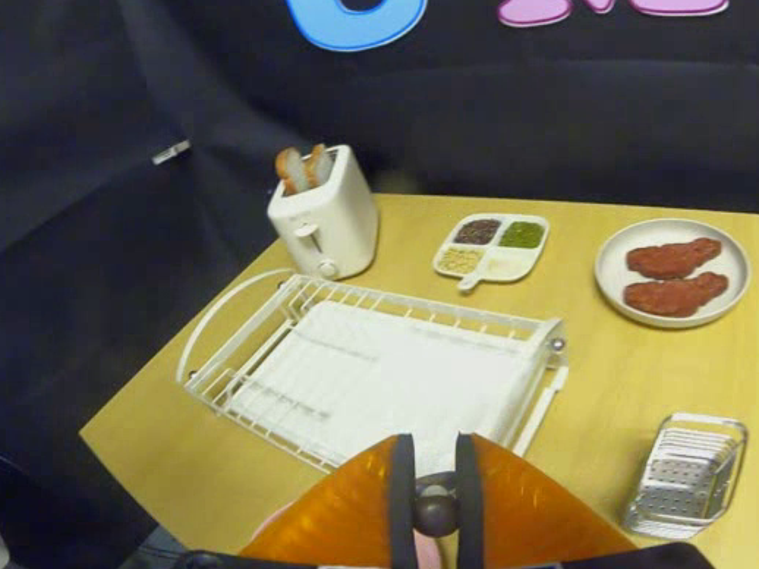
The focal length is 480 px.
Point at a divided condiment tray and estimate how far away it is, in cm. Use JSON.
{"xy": [491, 248], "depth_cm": 71.2}
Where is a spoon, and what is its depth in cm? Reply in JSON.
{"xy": [434, 511], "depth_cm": 10.4}
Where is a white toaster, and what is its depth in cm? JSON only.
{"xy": [321, 217], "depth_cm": 68.9}
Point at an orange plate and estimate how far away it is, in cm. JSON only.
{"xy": [339, 519], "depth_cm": 9.1}
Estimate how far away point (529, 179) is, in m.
0.859
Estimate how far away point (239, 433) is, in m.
0.516
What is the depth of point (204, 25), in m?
0.880
